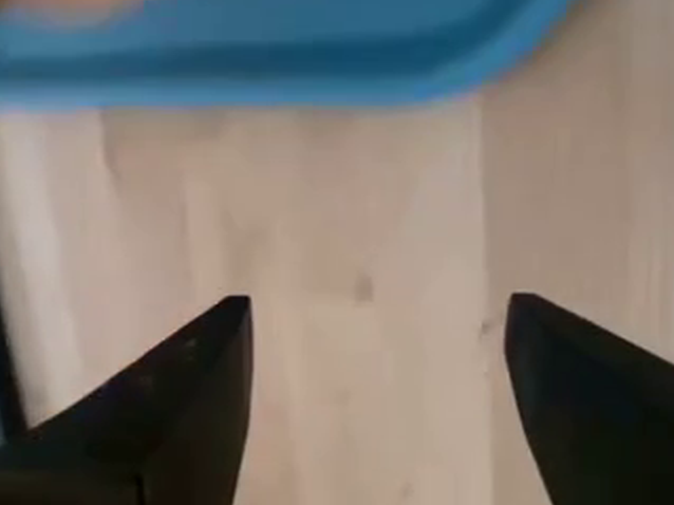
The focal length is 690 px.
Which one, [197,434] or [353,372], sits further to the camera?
[353,372]

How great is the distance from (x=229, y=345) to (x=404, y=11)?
179 mm

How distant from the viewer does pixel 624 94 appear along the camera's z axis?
0.21 m

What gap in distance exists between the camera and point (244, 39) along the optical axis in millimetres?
271

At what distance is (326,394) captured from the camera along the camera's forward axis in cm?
30.4

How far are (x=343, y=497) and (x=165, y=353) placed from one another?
0.26 metres

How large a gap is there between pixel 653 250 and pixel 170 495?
0.19m

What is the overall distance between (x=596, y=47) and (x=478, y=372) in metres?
0.12

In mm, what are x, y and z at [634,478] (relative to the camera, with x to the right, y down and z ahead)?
(31, 24, 74)

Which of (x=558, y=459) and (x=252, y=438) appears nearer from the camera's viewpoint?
(x=558, y=459)

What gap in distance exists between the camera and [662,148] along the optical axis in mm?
209

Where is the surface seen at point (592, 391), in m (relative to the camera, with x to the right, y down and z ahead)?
(0.030, 0.016, 0.081)

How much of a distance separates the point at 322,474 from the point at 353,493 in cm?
1.7

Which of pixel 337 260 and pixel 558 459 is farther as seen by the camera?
pixel 337 260

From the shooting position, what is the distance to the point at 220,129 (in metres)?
0.29

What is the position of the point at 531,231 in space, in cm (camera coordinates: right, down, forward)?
(6.7, -0.7, 23.7)

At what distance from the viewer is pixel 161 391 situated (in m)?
0.07

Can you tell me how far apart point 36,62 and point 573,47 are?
0.25 m

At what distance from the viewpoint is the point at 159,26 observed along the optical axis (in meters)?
0.29

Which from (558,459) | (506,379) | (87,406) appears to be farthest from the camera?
(506,379)

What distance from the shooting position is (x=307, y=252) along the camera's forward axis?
287mm

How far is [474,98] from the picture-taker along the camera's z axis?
0.764 feet

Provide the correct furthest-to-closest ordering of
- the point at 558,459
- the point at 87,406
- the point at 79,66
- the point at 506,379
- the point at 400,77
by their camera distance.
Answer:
the point at 79,66
the point at 506,379
the point at 400,77
the point at 558,459
the point at 87,406
